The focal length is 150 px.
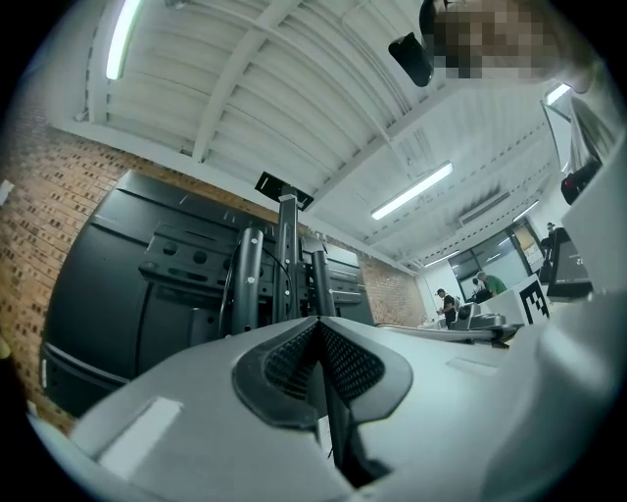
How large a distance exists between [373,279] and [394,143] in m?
2.25

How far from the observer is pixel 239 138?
121.4 centimetres

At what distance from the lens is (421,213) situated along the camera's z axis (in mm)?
2385

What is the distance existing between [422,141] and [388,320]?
282.3 centimetres

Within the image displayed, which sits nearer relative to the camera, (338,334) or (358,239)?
(338,334)

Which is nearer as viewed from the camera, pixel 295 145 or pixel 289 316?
pixel 289 316

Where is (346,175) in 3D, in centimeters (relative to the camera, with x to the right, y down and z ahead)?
(36.2, -81.0, 161.7)

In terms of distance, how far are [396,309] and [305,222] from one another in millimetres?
2634

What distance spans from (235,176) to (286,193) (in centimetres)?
140.3

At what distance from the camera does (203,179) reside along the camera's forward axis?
45.14 inches

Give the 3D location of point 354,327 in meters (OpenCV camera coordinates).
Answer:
(0.025, 0.054, 0.087)

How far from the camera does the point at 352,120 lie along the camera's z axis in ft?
3.90

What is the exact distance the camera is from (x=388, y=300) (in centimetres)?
270.8

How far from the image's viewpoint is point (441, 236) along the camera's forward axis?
3.19 metres

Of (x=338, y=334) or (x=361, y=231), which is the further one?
(x=361, y=231)

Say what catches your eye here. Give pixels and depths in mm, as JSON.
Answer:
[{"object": "black screen stand", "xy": [286, 260], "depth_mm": 409}]

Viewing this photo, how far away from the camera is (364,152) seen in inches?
57.28

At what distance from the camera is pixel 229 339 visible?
0.07m
